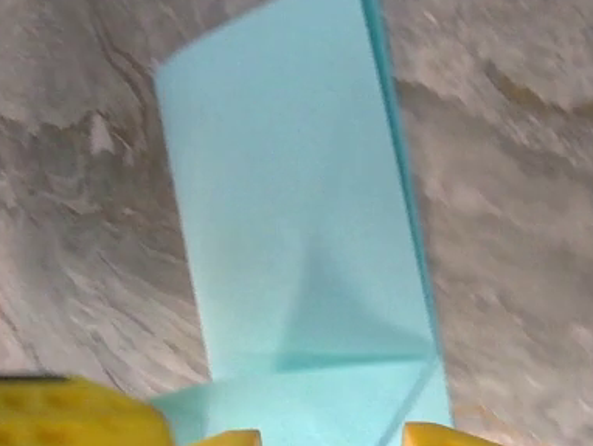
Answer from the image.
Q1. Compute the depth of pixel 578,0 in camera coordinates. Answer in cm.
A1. ~11.1 cm.

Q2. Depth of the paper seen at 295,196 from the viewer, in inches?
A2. ~7.0 in.

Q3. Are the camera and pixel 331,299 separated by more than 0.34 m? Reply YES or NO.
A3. NO.

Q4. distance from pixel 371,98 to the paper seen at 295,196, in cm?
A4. ~4.0 cm.

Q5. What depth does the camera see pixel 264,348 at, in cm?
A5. ~19.8 cm.

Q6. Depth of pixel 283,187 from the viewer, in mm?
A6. ~181 mm.

